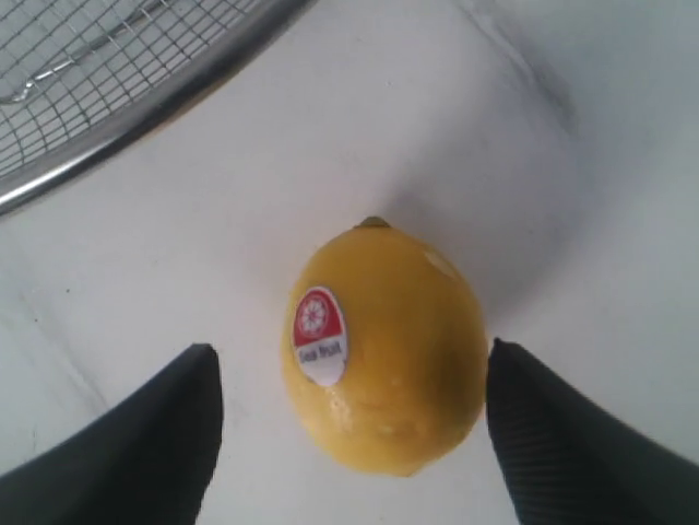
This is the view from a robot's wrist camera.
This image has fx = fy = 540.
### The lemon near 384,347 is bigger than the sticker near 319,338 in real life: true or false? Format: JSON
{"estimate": "true"}

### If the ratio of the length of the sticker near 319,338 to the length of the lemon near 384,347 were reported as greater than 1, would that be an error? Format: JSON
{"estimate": "yes"}

